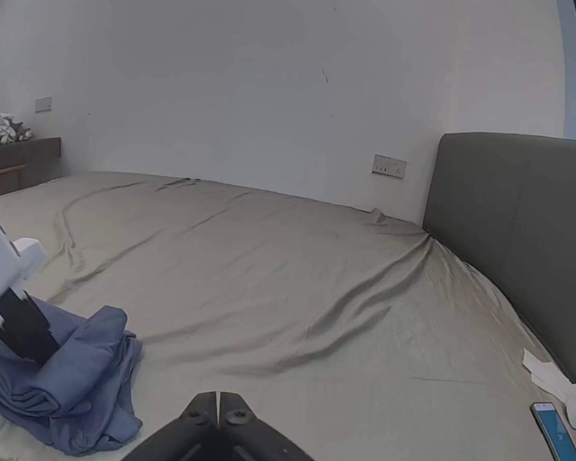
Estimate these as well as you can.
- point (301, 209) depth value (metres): 1.26
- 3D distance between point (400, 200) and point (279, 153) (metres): 0.68
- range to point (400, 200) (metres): 1.51
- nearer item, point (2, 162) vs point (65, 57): point (2, 162)
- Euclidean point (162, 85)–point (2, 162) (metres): 0.99
